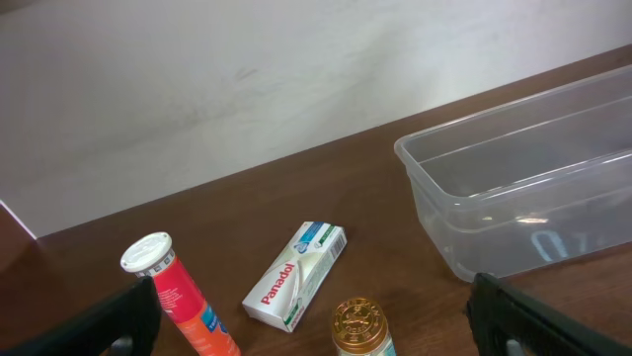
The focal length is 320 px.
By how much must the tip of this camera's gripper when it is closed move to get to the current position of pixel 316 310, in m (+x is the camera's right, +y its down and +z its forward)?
(0.000, 0.090, 0.205)

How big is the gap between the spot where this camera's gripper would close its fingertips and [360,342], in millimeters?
133

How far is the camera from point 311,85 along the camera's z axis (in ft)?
1.879

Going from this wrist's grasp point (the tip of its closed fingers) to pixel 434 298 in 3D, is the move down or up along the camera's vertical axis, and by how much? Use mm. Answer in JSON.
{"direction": "down", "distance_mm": 70}

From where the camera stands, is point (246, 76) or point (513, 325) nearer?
point (513, 325)

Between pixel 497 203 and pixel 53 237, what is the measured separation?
0.752 m

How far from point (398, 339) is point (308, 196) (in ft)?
0.847

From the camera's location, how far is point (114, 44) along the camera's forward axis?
0.502m

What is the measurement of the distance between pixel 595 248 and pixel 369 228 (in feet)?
0.669

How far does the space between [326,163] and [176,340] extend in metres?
0.338

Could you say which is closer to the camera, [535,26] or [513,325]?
[513,325]

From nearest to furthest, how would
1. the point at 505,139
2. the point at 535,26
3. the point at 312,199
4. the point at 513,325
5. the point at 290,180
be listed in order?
the point at 513,325
the point at 505,139
the point at 312,199
the point at 290,180
the point at 535,26

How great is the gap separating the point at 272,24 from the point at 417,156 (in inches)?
13.58

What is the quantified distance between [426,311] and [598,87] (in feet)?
0.945

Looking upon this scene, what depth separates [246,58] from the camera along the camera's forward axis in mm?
538

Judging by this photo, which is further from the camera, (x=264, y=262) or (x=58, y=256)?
(x=58, y=256)

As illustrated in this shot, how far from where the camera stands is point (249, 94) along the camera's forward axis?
0.565m

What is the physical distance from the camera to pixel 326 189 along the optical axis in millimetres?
481

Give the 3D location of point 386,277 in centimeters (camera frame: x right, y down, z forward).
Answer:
(6.7, 9.6, 31.0)

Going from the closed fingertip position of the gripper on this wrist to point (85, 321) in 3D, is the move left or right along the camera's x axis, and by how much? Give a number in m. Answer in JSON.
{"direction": "left", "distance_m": 0.048}

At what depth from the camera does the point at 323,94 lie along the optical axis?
0.583 metres

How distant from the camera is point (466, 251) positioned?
0.255 metres

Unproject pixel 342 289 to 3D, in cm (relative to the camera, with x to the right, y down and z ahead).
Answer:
(2.4, 10.8, 31.4)

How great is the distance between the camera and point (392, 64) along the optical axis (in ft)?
1.893

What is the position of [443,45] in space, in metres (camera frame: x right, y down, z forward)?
(0.228, -0.238, 0.575)

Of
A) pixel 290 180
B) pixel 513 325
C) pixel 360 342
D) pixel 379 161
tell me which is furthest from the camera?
pixel 290 180

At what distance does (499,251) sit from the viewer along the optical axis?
25.2 centimetres
